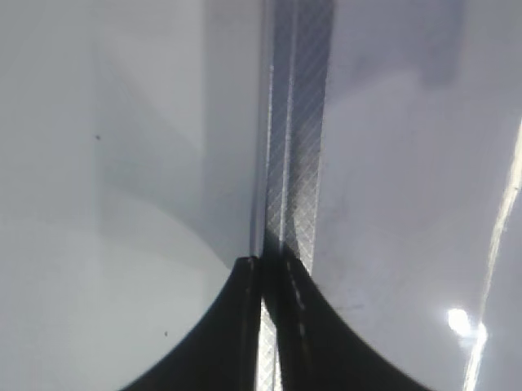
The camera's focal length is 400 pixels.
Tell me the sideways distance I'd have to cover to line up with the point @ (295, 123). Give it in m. Maybe 0.006 m to the right.
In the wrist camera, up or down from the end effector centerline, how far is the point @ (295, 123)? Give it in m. Target offset 0.053 m up.
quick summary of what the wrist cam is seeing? A blurry close-up of dark gripper tips at the bottom, in front of pale grey surfaces with a darker strip running vertically between them.
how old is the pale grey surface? Can't tell from a photo
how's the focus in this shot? Soft and blurry
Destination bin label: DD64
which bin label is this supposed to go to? It should go to bin DD64.
